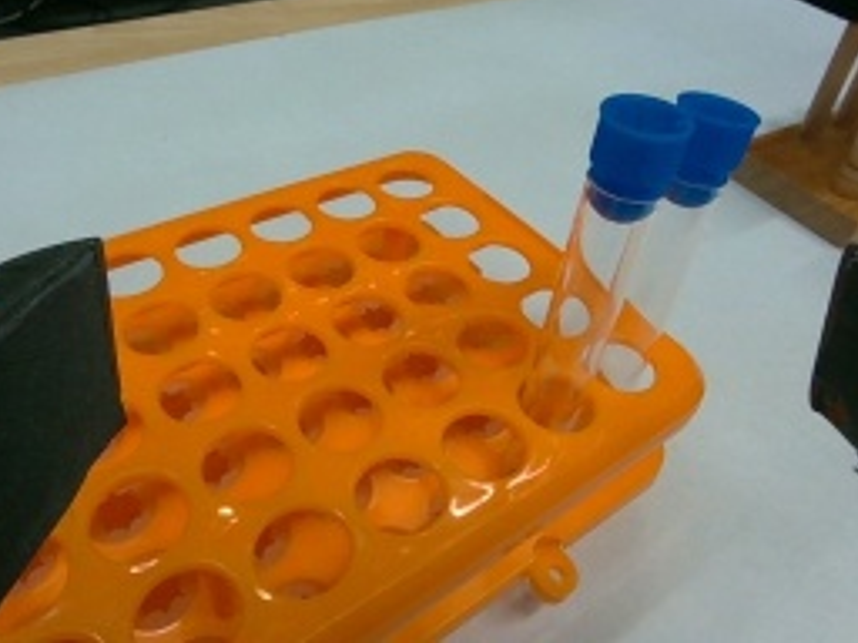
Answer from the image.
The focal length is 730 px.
Could a parallel gripper set to 0.03 meters close around the blue cap @ (645, 128)?
=> Yes.
How much does the blue cap @ (645, 128) measure along its longest side? (Unit: meters) Leave out the unit.
=> 0.02
how far away is the blue cap @ (645, 128) from the camera in this shot
(Unit: meters) Leave out the unit.
=> 0.13
Tell me the distance between the camera and the orange rack. (Unit: meters) Leave out the unit.
=> 0.15
Measure the blue cap @ (645, 128) to the orange rack @ (330, 490), straight line. (Unit: meters) Leave out the unit.
=> 0.09
